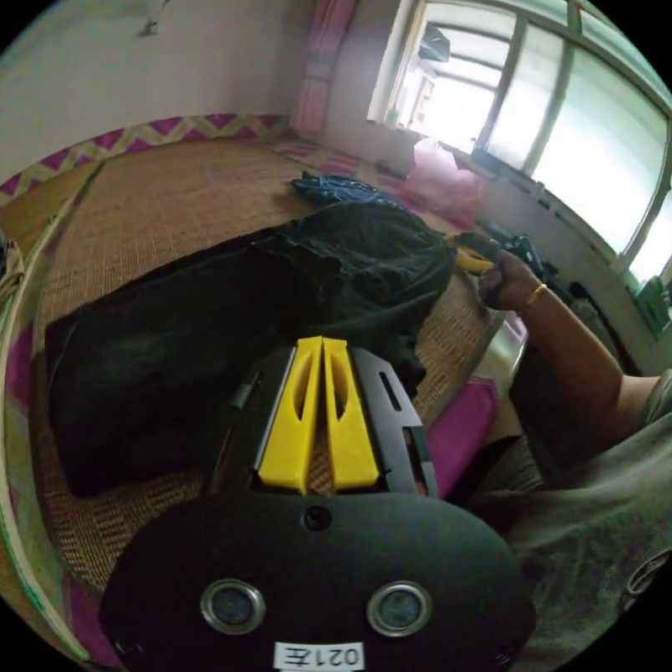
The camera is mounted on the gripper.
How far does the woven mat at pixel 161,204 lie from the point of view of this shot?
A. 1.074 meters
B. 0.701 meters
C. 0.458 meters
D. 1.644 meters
C.
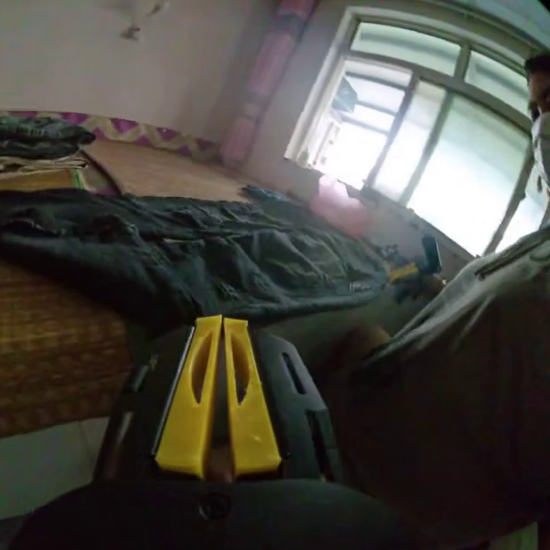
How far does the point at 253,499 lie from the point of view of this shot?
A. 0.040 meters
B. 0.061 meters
A.
